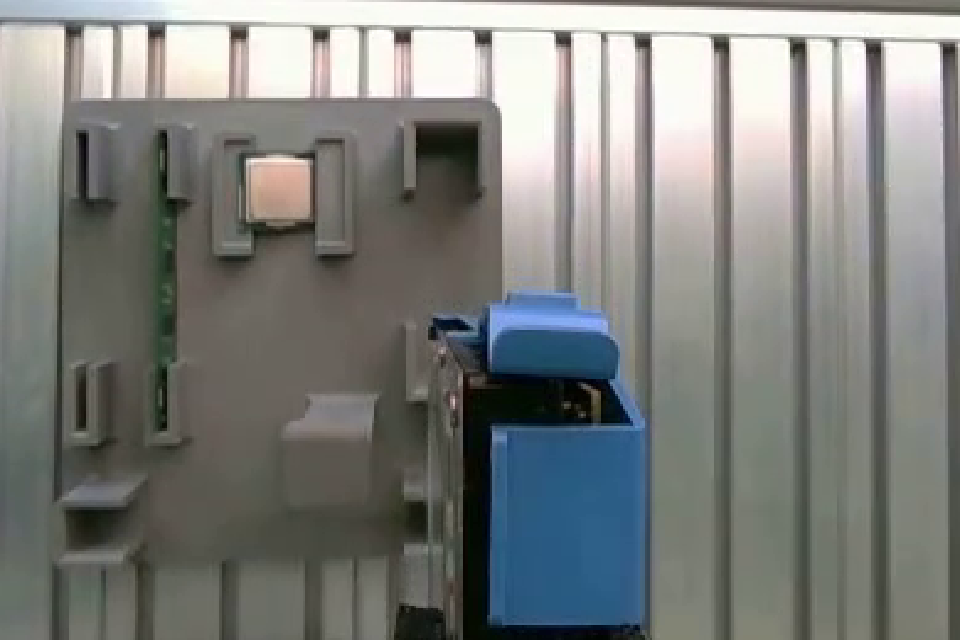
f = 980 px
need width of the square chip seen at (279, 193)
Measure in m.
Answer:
roughly 0.029 m
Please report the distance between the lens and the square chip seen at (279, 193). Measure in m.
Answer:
roughly 0.451 m
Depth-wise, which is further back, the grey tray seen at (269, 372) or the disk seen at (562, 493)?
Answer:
the grey tray
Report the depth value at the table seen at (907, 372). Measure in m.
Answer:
roughly 0.483 m
